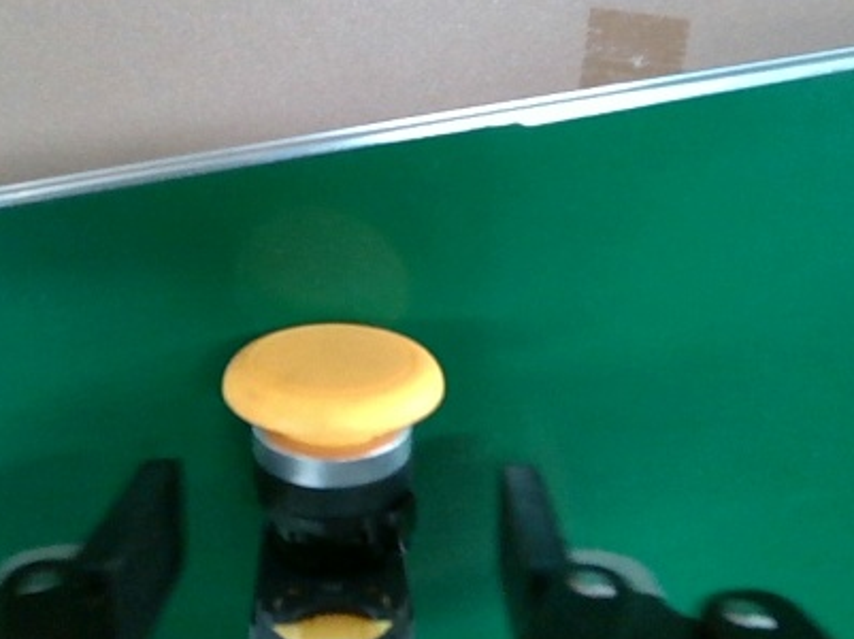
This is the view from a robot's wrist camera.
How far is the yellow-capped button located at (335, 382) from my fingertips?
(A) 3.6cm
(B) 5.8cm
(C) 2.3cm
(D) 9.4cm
(A)
